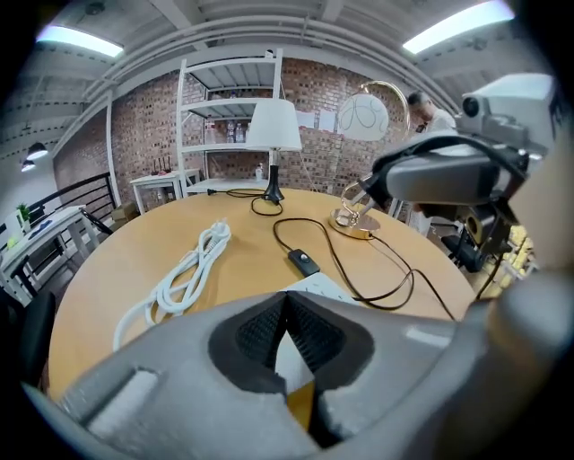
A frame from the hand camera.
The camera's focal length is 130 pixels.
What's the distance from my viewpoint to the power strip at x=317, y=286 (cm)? Estimated at 15.4 cm.
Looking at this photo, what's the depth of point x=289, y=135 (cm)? It's roughly 39.3 cm from the lens.
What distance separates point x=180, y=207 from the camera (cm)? About 41.3 cm from the camera.
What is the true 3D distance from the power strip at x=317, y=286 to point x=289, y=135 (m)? Best guess: 0.443 m.
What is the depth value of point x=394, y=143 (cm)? Approximately 171.8 cm.
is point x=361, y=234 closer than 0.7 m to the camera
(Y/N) Y
